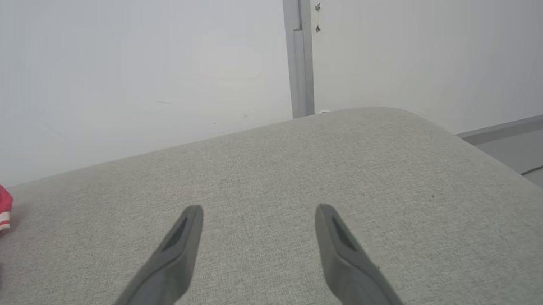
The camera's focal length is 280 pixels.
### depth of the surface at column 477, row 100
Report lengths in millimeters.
around 805 mm

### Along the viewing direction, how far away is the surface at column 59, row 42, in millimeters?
around 436 mm

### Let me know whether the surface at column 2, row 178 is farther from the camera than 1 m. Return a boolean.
false

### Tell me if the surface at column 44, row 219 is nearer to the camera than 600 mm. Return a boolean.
true

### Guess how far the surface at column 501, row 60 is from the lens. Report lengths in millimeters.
around 765 mm

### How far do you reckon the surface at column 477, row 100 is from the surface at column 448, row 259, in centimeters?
around 77.6 cm

